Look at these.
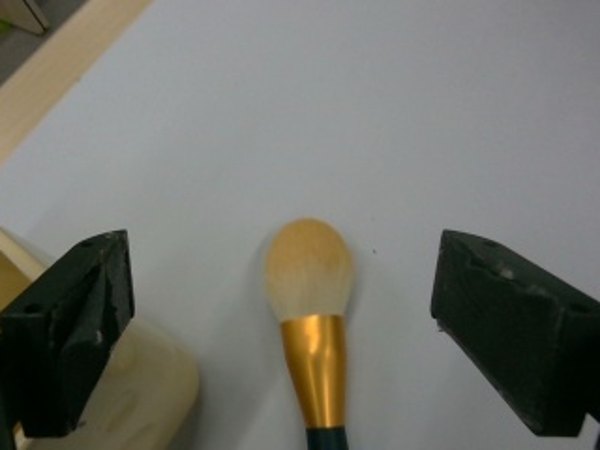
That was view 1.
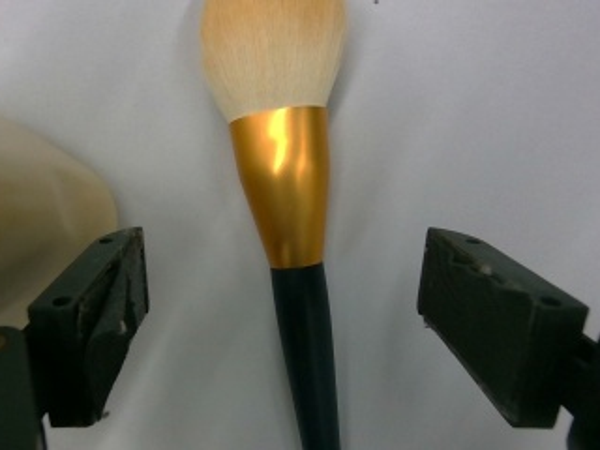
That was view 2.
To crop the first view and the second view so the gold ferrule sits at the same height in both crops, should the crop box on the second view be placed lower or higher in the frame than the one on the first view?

Higher

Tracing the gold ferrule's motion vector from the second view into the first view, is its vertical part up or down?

Down

